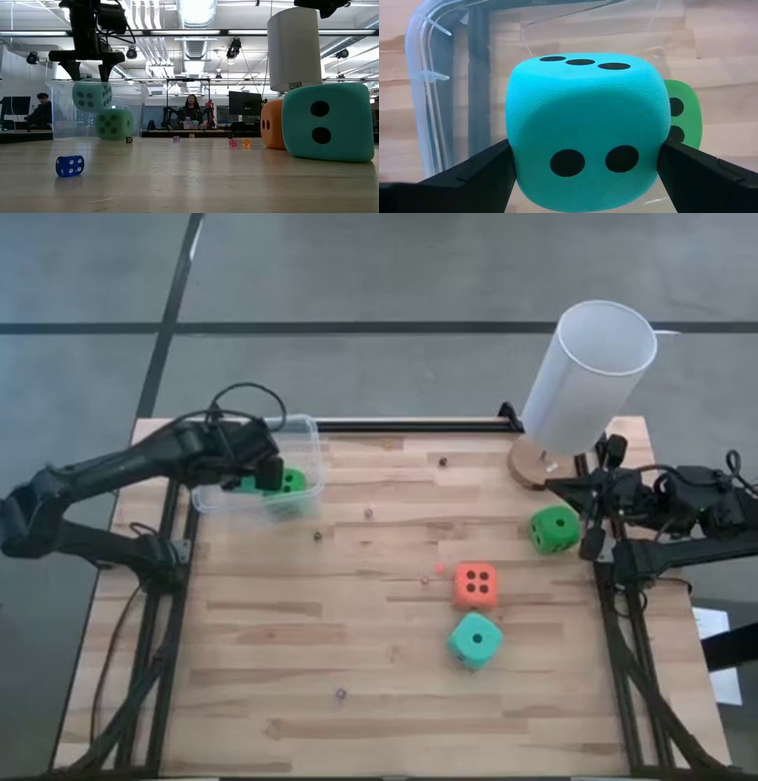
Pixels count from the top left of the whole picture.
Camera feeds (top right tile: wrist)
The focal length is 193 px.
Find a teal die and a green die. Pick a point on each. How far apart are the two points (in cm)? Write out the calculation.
Teal die: pixel (586, 130), depth ~ 8.1 cm
Green die: pixel (684, 115), depth ~ 16.8 cm
Gap in the image plane ~ 9.4 cm
Depth gap = 16.8 - 8.1 = 8.7 cm
Total distance = sqrt(gap in the image plane**2 + depth gap**2) = sqrt(9.4**2 + 8.7**2) = 12.8 cm
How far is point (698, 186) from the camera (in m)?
0.071
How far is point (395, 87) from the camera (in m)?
0.275
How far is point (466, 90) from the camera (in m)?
0.271
